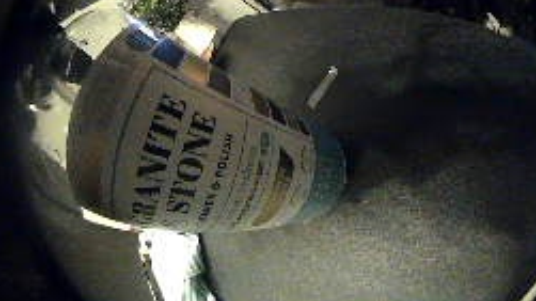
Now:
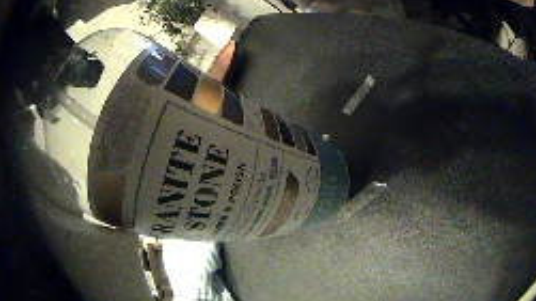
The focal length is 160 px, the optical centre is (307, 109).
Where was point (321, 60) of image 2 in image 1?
[297, 52]
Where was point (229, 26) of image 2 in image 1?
[209, 30]
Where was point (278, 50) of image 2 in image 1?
[256, 48]
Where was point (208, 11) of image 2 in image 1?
[188, 16]
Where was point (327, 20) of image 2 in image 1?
[304, 13]
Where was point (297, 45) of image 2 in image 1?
[275, 41]
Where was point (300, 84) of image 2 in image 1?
[276, 78]
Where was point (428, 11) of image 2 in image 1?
[410, 6]
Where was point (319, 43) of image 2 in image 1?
[295, 36]
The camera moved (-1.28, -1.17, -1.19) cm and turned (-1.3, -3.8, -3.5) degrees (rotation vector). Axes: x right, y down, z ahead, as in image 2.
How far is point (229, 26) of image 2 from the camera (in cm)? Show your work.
Match in image 1: (209, 30)
Lens distortion: too large to triangulate
Depth by eye ≈ 47.4 cm
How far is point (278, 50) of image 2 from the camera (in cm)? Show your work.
Match in image 1: (256, 48)
Lens distortion: small
Without the rotation = (256, 48) rotated by (1.3, 3.8, 3.5) degrees = (271, 42)
Parallax in y = 42 - 50 = -8 px, too small to triangulate
Depth by eye ≈ 29.5 cm
